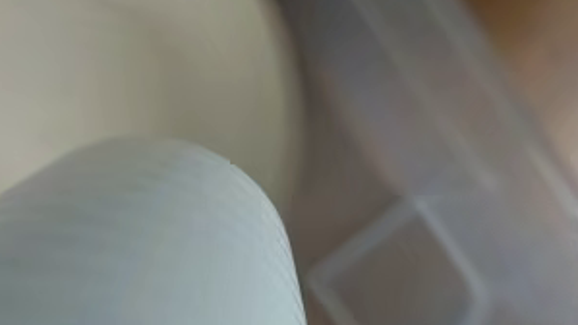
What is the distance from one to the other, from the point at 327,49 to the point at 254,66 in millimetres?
72

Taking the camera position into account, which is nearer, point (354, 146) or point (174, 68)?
point (174, 68)

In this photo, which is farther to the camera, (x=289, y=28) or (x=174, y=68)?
(x=289, y=28)

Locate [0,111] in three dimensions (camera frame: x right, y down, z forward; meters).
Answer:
(-0.129, -0.023, 0.289)

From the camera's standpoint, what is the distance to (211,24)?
0.871 feet

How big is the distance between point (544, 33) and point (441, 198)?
0.106m

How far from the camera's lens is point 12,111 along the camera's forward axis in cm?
28.9

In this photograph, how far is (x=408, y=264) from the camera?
32.8 centimetres

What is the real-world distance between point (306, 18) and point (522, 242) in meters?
0.167

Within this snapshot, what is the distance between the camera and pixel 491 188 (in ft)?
1.090

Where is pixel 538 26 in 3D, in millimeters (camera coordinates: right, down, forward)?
(135, -74, 333)

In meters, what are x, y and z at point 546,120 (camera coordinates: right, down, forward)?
(0.140, -0.023, 0.334)

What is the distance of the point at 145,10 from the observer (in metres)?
0.275

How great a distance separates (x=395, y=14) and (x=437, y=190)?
0.095 m

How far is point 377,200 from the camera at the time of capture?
327mm

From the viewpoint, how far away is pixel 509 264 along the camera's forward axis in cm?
33.4

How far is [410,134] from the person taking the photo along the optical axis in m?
0.328

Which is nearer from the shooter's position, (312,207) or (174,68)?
(174,68)

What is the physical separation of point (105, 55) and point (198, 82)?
0.046 meters

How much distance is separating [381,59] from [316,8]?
0.139 feet

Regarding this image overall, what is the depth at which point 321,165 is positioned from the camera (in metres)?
0.324
